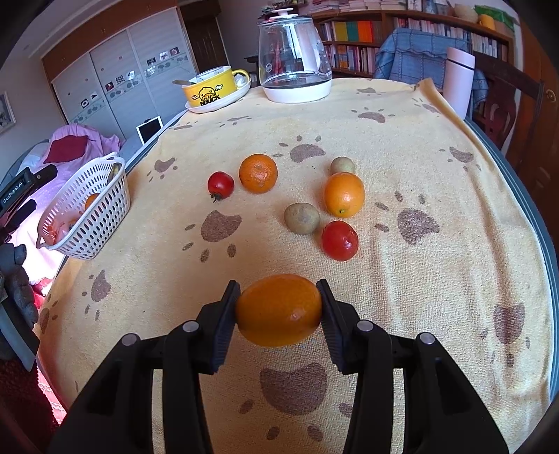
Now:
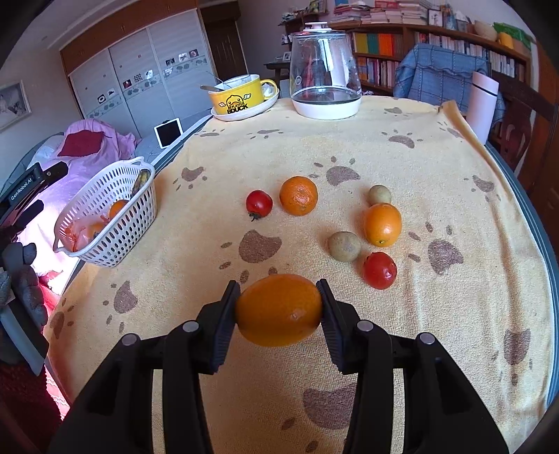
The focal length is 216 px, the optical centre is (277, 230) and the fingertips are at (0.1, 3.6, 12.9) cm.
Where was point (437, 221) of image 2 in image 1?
[408, 191]
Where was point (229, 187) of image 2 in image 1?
[196, 173]
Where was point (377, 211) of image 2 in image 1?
[335, 180]
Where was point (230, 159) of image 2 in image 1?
[199, 147]
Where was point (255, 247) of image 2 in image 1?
[216, 226]
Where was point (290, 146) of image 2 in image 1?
[257, 130]
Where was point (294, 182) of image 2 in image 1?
[252, 160]
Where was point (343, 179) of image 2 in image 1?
[308, 156]
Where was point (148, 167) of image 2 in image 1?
[120, 160]
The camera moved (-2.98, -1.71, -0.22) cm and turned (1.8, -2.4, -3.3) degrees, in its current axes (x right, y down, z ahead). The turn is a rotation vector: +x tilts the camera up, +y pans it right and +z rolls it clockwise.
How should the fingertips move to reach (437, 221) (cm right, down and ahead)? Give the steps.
Same point in image 1: (408, 191)
Lens distortion: too large to triangulate
Estimated depth ≈ 18.9 cm
Right of the camera ≈ 17.6 cm
Down from the camera ≈ -0.9 cm
Offset = (right, down, depth) - fingertips = (17.6, -0.9, 18.9) - (0.1, 3.6, 12.9) = (17.5, -4.5, 6.0) cm
Would closing now pinch that exact spot? no
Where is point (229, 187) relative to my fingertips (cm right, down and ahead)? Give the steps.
Same point in image 1: (196, 173)
Lens distortion: too large to triangulate
Estimated depth ≈ 28.5 cm
Right of the camera ≈ -6.5 cm
Down from the camera ≈ -5.8 cm
Offset = (right, down, depth) - fingertips = (-6.5, -5.8, 28.5) - (0.1, 3.6, 12.9) = (-6.6, -9.4, 15.6) cm
Would closing now pinch that exact spot? no
